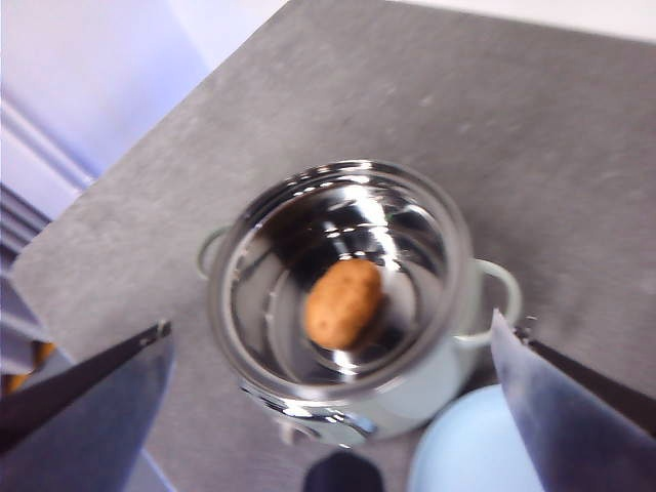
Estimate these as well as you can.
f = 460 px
tool-frame up/down offset to the plate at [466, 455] (millimeters) = down by 251
fingers to the plate forward along the gripper's axis (millimeters) = 200
depth at the steamer (millimeters) = 420
the potato distance from fingertips (millimeters) = 285
the steamer horizontal side vs hand = left
